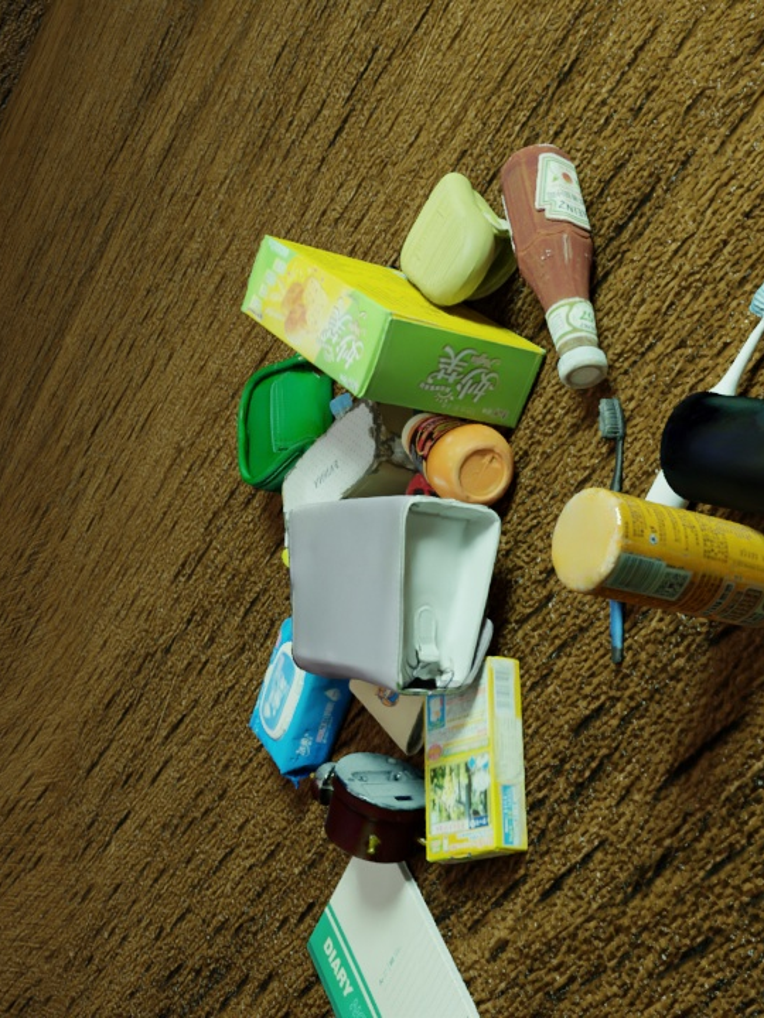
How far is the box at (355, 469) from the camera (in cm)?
117.1
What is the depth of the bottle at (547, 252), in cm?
96.0
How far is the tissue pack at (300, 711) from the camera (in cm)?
116.8
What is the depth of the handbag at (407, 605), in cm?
100.4
